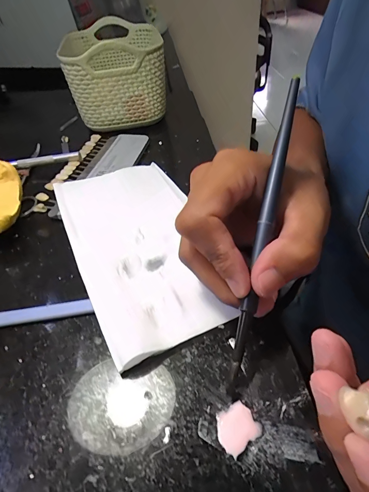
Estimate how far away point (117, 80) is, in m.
0.35
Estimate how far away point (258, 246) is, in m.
0.15
